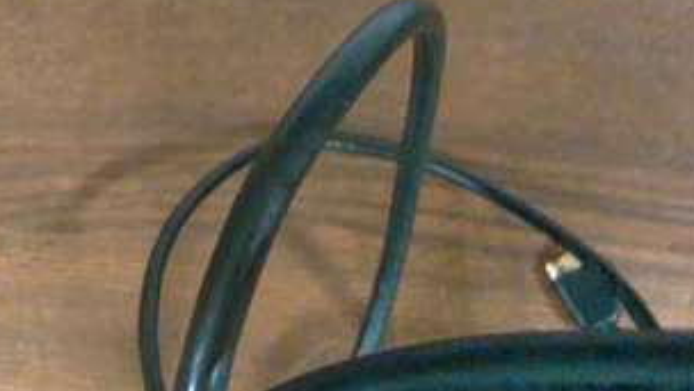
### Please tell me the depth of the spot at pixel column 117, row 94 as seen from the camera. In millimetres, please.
The camera is 271 millimetres from the spot at pixel column 117, row 94.

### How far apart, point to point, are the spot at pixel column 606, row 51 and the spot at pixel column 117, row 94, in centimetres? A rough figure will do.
Just about 19 centimetres.

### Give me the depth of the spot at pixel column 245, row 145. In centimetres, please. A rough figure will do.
Somewhere near 28 centimetres.

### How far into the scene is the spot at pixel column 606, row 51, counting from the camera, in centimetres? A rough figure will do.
Its depth is about 31 centimetres.

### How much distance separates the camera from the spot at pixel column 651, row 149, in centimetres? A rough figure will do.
31 centimetres from the camera.

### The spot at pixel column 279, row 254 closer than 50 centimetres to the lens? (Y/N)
Y

